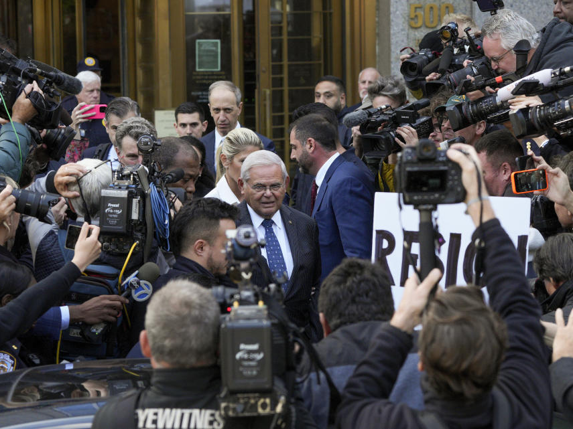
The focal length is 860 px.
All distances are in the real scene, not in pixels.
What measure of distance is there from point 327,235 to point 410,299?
2557 millimetres

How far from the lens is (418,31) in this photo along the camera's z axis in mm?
8848

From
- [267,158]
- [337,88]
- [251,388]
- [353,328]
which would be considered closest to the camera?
[251,388]

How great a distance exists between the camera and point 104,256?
426 cm

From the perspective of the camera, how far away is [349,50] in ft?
31.3

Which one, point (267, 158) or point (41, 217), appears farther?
point (267, 158)

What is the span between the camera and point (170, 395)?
103 inches

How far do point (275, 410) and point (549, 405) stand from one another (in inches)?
34.4

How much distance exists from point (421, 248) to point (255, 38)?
7.30m

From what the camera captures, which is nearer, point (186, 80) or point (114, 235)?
point (114, 235)

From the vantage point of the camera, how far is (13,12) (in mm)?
10203

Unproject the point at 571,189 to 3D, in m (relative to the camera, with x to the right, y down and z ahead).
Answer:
(1.50, -0.13, 4.49)

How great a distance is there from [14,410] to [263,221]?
223 cm

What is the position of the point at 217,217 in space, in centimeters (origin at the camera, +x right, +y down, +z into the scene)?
(-35, 1, 431)

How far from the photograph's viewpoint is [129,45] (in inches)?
395

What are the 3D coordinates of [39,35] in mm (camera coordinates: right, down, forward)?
(-2907, -2111, 10062)

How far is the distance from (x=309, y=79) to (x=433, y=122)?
166 inches

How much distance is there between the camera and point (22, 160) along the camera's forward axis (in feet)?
14.9

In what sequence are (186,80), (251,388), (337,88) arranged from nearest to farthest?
1. (251,388)
2. (337,88)
3. (186,80)

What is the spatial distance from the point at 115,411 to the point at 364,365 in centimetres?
79

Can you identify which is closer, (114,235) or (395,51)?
(114,235)

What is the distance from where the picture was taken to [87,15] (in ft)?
33.0

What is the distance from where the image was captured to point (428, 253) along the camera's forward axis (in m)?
2.86
